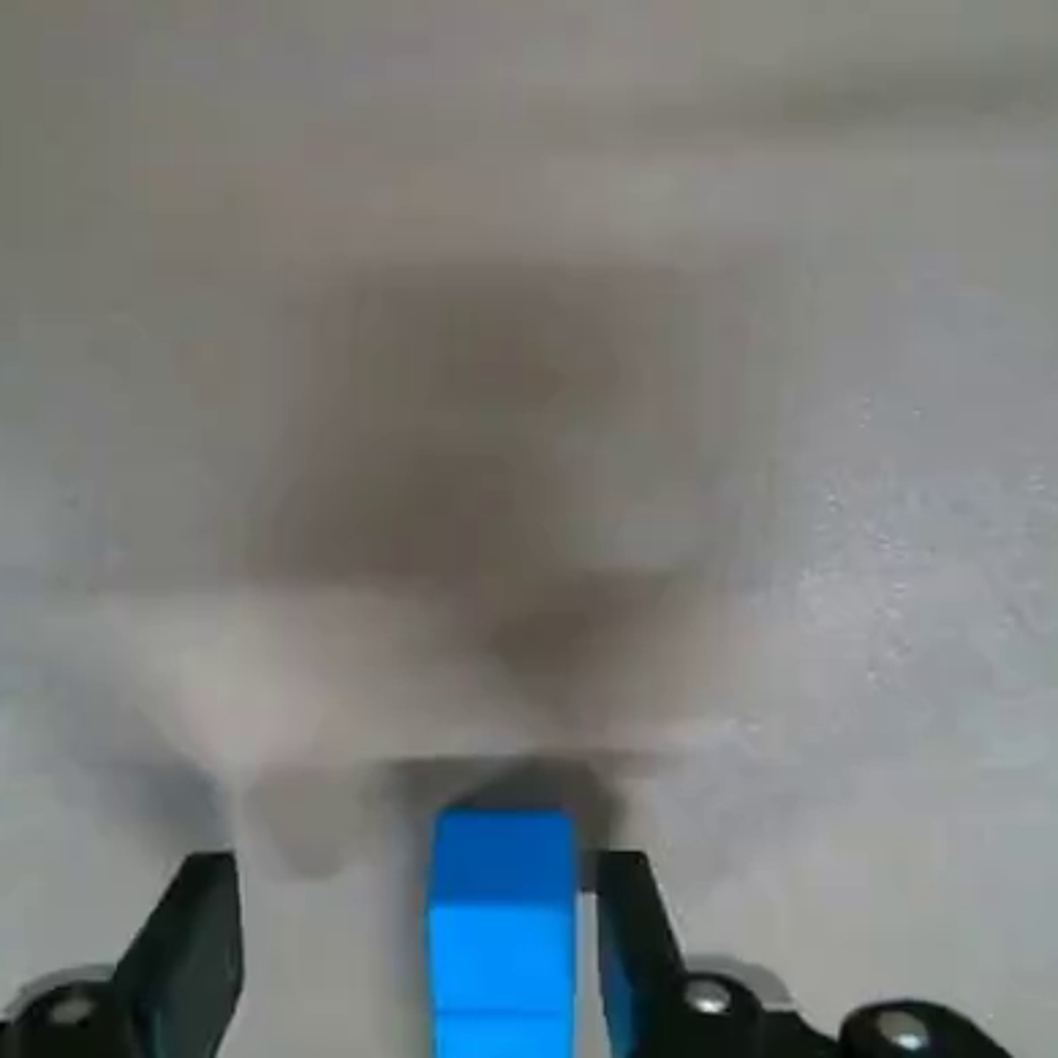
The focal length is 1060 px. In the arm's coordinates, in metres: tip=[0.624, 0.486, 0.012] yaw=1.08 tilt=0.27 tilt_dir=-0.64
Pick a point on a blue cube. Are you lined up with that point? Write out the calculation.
Blue cube: at (504, 907)
Where the gripper would land: (424, 887)
Error right in the picture ~ 0.012 m
Error up in the picture ~ 0.016 m
Picture right, in the arm's axes = (cos(yaw), sin(yaw)) = (cos(1.08), sin(1.08)) = (0.471, 0.882)
Picture up, in the arm's axes = (-sin(yaw), cos(yaw)) = (-0.882, 0.471)
Move = error right * picture right + error up * picture up = 0.012 * (0.471, 0.882) + 0.016 * (-0.882, 0.471) = (-0.008, 0.018) m
Goal = tip + move = (0.624, 0.486) + (-0.008, 0.018) = (0.616, 0.504) m
Length of the move = sqrt((-0.008)**2 + 0.018**2) = 0.01970 m
Lined up (within 0.02 m)? 0.01970 < 0.02, so yes
